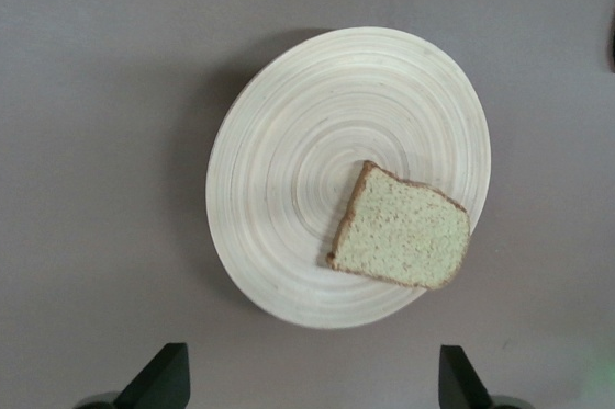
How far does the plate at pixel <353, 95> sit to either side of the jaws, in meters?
0.022 m right
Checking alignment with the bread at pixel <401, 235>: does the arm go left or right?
right
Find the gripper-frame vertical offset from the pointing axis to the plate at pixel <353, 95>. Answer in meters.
0.149 m up
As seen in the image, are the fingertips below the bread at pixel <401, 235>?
yep
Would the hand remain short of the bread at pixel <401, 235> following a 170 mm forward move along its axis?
yep
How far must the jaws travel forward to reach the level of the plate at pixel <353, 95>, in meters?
0.255 m
